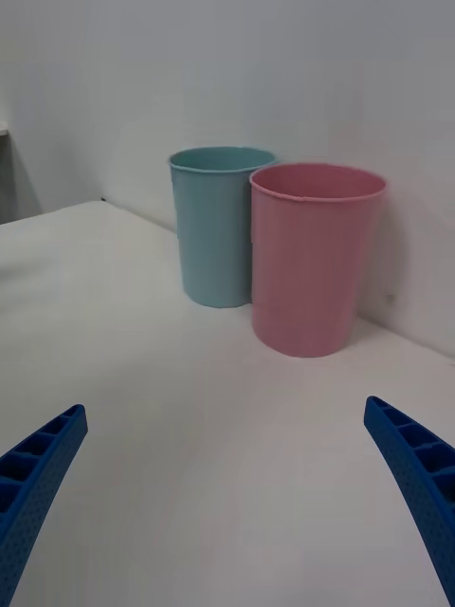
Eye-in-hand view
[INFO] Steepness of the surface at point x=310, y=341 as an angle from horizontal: 89°
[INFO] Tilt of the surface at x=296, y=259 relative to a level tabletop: 86°
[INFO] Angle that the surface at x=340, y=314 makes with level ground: 90°
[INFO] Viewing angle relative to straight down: 57°
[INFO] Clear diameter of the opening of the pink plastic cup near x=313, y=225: 15.2 centimeters
